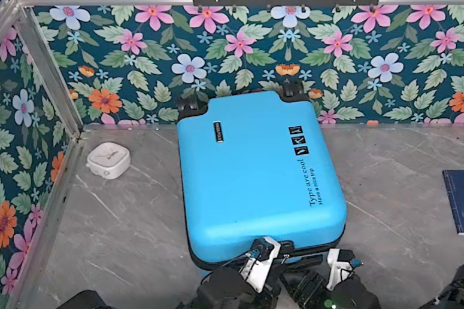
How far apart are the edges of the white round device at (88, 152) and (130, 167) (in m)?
0.123
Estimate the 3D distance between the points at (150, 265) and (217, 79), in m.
0.496
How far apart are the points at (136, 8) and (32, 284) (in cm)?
65.4
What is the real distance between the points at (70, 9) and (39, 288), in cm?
61.6
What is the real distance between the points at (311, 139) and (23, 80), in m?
0.683
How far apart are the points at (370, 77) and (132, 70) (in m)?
0.614
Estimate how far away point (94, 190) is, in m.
1.092
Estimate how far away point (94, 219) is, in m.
1.039
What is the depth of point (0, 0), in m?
0.925
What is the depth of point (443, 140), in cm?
120.0
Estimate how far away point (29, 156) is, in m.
1.051
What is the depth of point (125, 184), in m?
1.101
